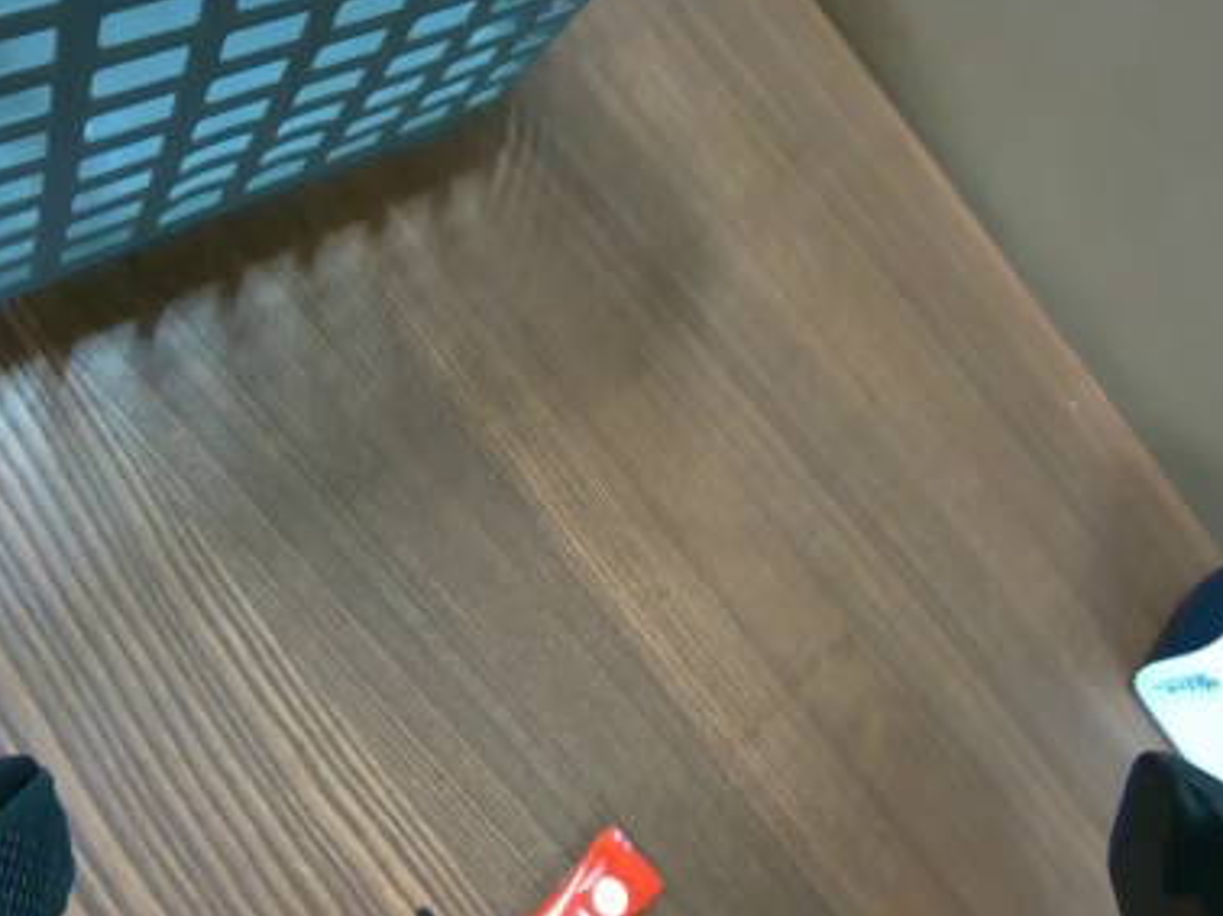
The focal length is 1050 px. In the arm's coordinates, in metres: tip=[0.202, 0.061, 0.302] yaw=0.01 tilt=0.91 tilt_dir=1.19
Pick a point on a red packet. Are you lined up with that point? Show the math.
Red packet: pixel (606, 894)
Going straight down, the gripper lands at: (181, 826)
Error right in the image ≈ 0.163 m
Error up in the image ≈ -0.024 m
Image right, in the arm's axes = (cos(yaw), sin(yaw)) = (cos(0.01), sin(0.01)) = (1.000, 0.010)
Image up, in the arm's axes = (-sin(yaw), cos(yaw)) = (-0.010, 1.000)
Move = error right × image right + error up × image up = 0.163 × (1.000, 0.010) + (-0.024) × (-0.010, 1.000) = (0.163, -0.022) m
Target = tip + move = (0.202, 0.061) + (0.163, -0.022) = (0.365, 0.039) m
Length of the move = √(0.163² + (-0.022)²) = 0.164 m
Lined up (within 0.02 m)? 0.164 ≥ 0.02, so no
